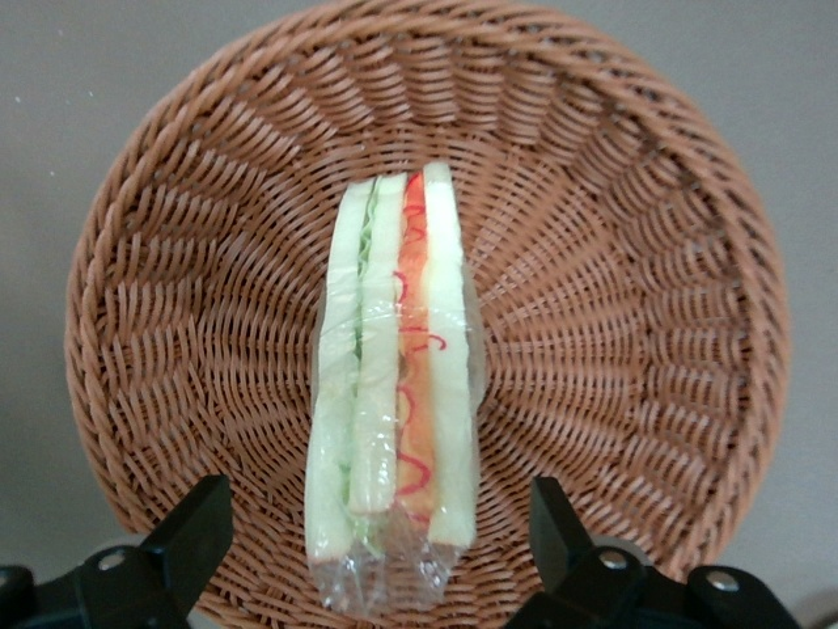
With respect to the wrapped sandwich near (393, 380), where is the basket near (630, 328) in depth from the camera: farther or closer?
farther
Moving the basket near (630, 328) toward the wrapped sandwich near (393, 380): is that a move to the left or to the right in this view?
left
